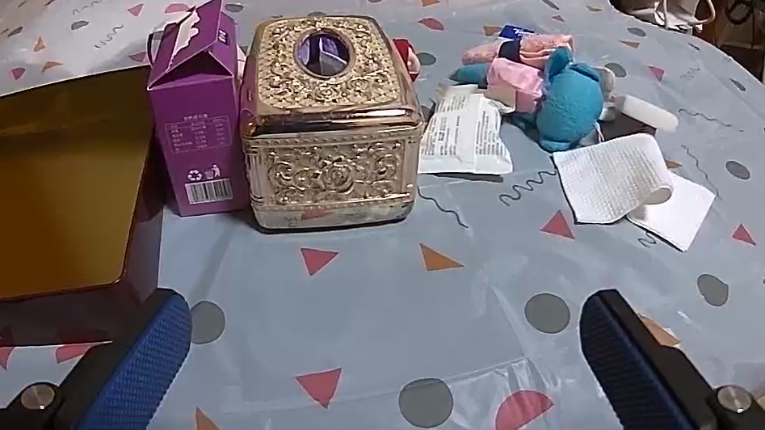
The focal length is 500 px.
From what you can see on screen, is the ornate gold tissue box near (329, 103) up or down from the gold tray near (24, 219)?
[A] down [B] up
[B] up
Which direction, right or left, gets the gold tray near (24, 219) over to the ornate gold tissue box near (329, 103)?
[A] left [B] right
[B] right
Estimate the width of the ornate gold tissue box near (329, 103): is it below 24 cm?
[A] No [B] Yes
[B] Yes
